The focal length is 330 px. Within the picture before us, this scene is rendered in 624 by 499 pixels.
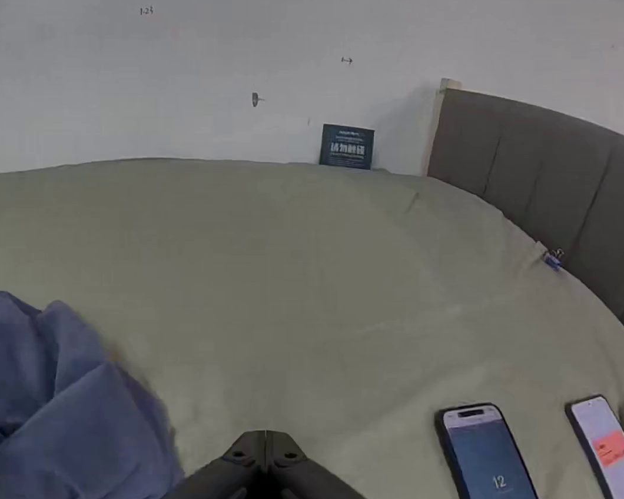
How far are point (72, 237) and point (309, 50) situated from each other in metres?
0.84

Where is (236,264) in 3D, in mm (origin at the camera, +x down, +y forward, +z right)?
(19, 421, -97)

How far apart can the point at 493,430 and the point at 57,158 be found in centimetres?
125.2

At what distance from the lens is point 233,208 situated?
59.1 cm

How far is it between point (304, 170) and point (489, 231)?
50.6cm

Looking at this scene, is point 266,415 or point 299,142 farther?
point 299,142

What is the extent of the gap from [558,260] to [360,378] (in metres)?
0.48

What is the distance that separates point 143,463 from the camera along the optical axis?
0.539ft

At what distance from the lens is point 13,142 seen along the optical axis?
78.4 cm

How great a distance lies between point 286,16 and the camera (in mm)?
845

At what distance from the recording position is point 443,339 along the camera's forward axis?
34.6 centimetres

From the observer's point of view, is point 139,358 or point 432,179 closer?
point 139,358

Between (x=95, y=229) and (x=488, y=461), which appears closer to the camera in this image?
(x=488, y=461)

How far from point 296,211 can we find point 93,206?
1.274 ft

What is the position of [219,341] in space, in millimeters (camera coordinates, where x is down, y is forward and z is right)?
(87, 301, -87)

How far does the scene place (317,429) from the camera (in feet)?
0.78

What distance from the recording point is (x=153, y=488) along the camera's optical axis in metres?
0.15

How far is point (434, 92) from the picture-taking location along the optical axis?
1.03 m

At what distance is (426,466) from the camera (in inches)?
8.60

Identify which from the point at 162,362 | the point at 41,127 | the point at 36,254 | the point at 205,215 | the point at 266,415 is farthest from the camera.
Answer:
the point at 41,127

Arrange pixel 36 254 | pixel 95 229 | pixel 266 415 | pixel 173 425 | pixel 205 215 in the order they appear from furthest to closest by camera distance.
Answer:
pixel 205 215, pixel 95 229, pixel 36 254, pixel 266 415, pixel 173 425

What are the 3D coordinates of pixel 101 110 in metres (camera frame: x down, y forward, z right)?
(-0.448, 0.839, -0.626)

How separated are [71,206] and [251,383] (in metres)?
0.53
